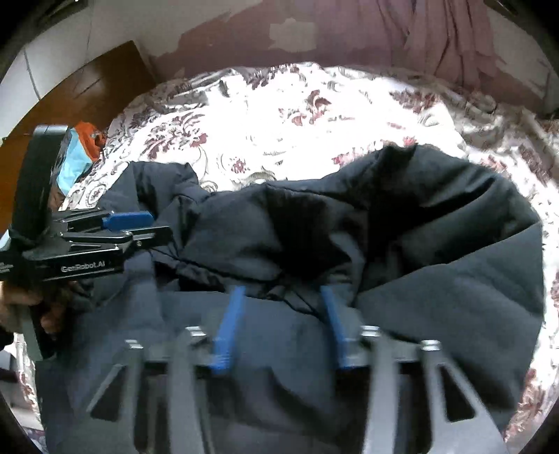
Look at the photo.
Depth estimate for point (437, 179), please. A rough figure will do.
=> 11 cm
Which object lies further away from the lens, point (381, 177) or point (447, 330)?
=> Point (381, 177)
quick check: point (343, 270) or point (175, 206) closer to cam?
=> Point (343, 270)
